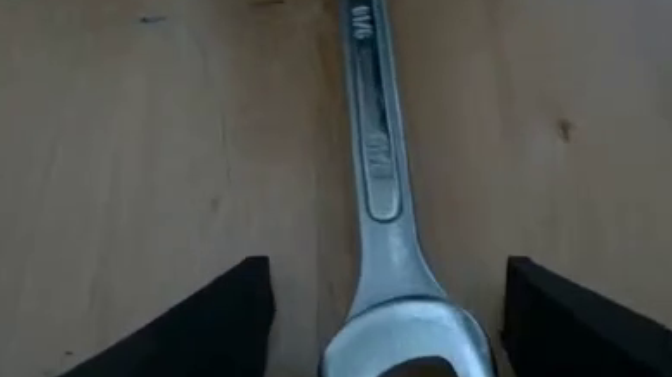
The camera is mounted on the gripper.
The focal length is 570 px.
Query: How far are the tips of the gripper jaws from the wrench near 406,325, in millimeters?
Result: 19 mm
